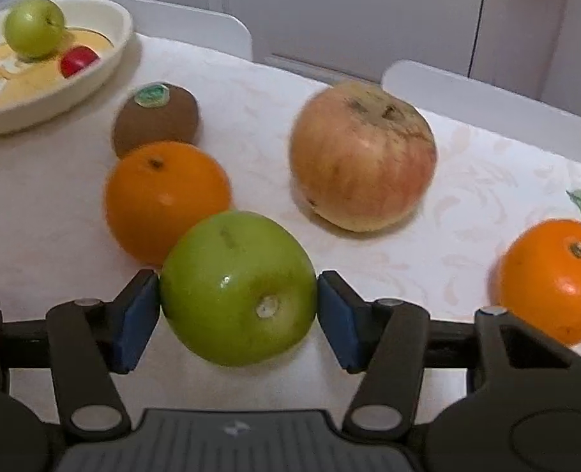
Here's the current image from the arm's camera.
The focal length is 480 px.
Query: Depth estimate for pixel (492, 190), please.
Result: 25.8 centimetres
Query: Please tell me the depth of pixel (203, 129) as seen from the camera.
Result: 29.4 centimetres
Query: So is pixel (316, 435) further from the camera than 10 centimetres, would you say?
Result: no
